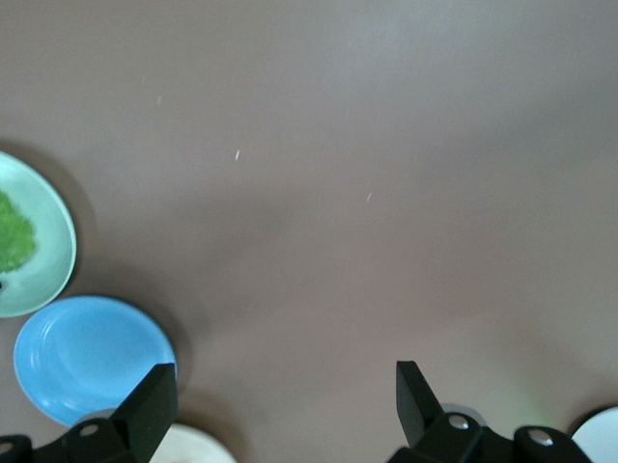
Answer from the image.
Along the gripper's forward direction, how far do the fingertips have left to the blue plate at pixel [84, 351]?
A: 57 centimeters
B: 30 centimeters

B

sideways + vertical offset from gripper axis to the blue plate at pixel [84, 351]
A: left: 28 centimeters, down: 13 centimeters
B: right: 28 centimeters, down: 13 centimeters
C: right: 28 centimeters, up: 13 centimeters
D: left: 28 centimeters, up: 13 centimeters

A

